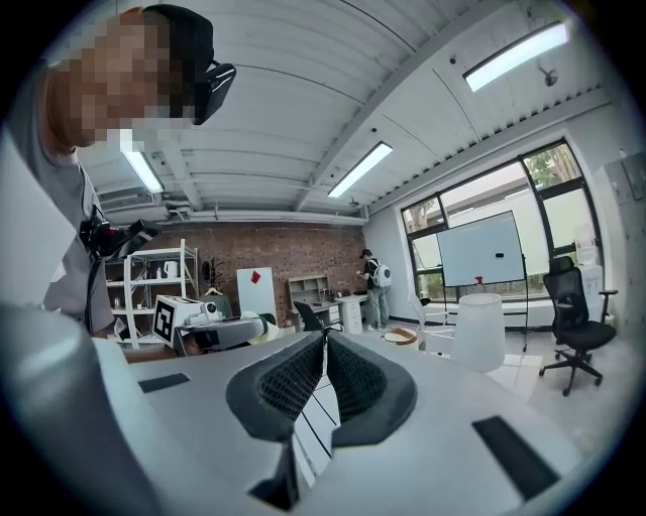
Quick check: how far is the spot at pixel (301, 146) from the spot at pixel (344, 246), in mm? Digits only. 2544
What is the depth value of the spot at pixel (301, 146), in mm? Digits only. 1683
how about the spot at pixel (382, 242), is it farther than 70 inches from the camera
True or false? True
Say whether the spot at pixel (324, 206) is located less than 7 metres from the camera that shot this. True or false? True
